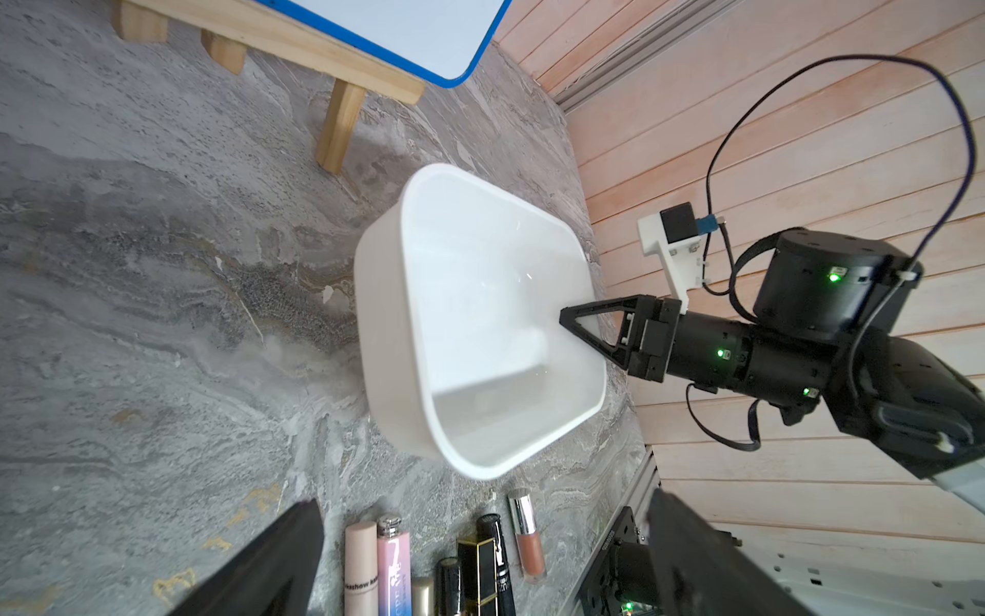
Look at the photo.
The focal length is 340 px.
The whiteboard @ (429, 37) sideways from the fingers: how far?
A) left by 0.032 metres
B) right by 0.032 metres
A
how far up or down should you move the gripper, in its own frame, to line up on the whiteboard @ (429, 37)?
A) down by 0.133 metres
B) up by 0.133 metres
B
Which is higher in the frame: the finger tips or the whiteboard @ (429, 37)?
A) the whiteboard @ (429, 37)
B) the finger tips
A
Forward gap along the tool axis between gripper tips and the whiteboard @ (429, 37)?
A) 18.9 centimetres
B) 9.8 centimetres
A
